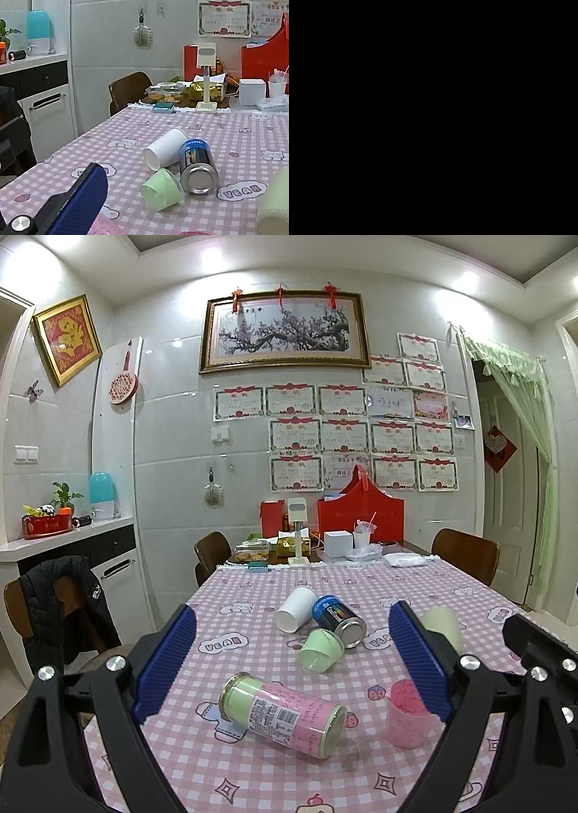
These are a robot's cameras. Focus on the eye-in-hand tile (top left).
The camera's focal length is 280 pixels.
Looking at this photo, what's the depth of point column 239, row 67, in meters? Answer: Around 1.342 meters.
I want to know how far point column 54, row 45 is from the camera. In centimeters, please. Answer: About 171.3 centimeters from the camera.
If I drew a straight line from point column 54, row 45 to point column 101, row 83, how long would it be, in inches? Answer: Looks like 16.6 inches.
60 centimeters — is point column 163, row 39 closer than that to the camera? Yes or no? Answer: No.
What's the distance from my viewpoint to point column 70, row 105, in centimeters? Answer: Roughly 177.4 centimeters from the viewpoint.
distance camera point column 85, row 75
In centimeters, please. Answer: Roughly 171.5 centimeters from the viewpoint.
